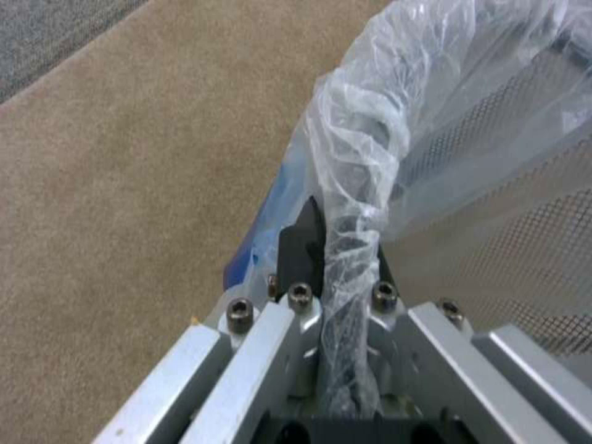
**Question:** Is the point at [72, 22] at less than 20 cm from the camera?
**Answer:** no

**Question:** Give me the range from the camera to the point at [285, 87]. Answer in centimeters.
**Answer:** Looks like 52.4 cm.

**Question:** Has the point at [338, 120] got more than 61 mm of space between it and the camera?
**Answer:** yes

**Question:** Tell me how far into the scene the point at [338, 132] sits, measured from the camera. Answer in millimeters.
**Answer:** 132 mm or so.

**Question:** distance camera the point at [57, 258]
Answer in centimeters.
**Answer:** 37.3 cm or so.

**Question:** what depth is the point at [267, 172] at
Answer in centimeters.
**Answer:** Around 46.7 cm.

